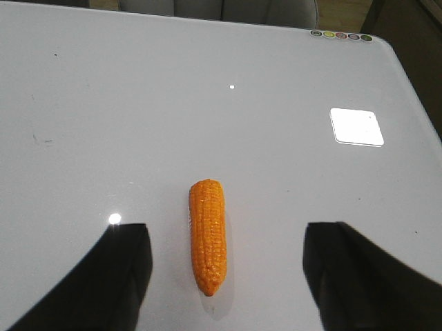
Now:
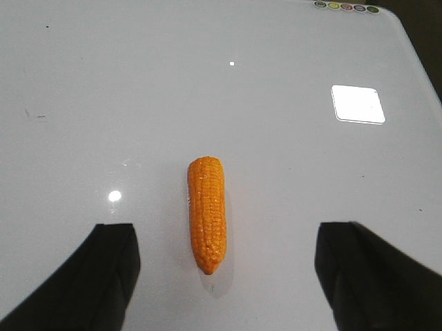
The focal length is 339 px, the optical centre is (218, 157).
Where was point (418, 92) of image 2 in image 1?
[412, 116]
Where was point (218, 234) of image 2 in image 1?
[218, 255]
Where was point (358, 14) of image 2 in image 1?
[352, 43]
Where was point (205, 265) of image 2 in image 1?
[206, 286]
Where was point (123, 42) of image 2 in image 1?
[128, 69]
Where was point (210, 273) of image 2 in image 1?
[211, 294]
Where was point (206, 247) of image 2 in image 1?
[207, 268]
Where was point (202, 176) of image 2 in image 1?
[203, 199]
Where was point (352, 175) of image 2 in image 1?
[349, 197]
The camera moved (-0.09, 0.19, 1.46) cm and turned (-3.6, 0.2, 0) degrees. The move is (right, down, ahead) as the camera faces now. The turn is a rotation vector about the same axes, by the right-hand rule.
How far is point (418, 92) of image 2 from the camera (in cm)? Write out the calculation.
Match in image 1: (412, 116)
Lens distortion: small
Without the rotation = (412, 116) rotated by (3.6, -0.2, 0) degrees = (412, 94)
Parallax in x = 412 − 418 = -6 px, too small to triangulate
Estimated depth ≈ 57.8 cm
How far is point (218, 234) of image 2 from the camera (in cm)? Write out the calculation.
Match in image 1: (218, 255)
Lens distortion: small
Without the rotation = (218, 255) rotated by (3.6, -0.2, 0) degrees = (217, 232)
Parallax in y = 232 − 234 = -2 px, too small to triangulate
Estimated depth ≈ 35.2 cm
